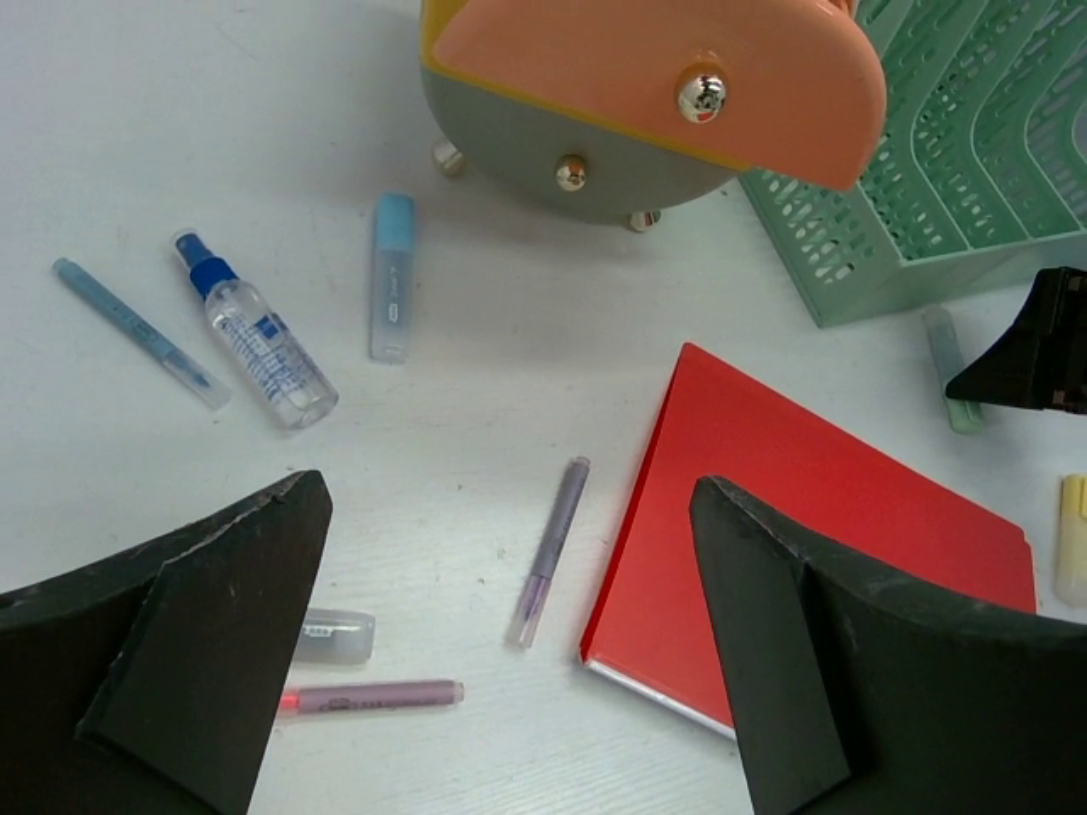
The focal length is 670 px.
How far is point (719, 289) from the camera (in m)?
0.524
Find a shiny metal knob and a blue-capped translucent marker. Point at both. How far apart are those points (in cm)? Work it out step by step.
Shiny metal knob: pixel (704, 94), depth ≈ 27.1 cm
Blue-capped translucent marker: pixel (77, 279), depth ≈ 36.1 cm
Difference in the image plane ≈ 32.4 cm
Depth difference = 36.1 - 27.1 = 9.0 cm
Distance = sqrt(difference in the image plane^2 + depth difference^2) = sqrt(32.4^2 + 9.0^2) = 33.6 cm
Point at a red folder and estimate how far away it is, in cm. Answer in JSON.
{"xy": [726, 425], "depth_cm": 46.6}
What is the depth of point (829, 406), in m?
0.512
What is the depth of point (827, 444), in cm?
49.1
